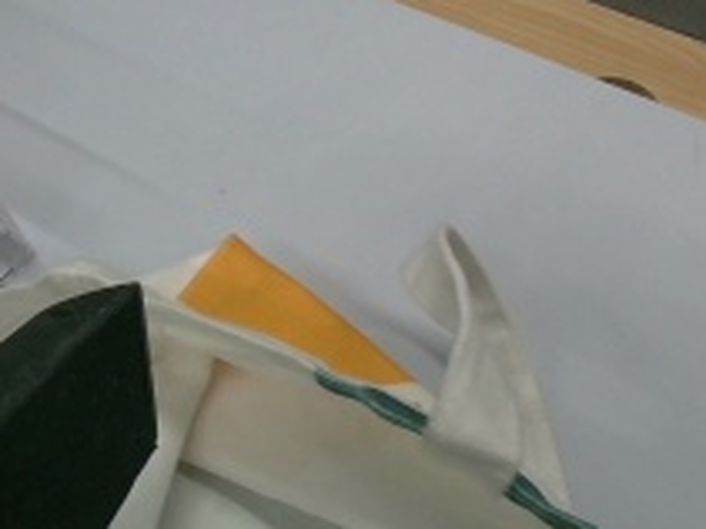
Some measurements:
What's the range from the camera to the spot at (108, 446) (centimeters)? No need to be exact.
around 8 centimeters

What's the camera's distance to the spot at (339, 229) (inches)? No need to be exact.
around 14 inches

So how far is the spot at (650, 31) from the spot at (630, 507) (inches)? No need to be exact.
around 12 inches

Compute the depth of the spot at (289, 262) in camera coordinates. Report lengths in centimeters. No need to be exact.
around 34 centimeters

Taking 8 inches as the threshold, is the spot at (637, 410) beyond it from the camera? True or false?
true

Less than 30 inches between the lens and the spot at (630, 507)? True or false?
true

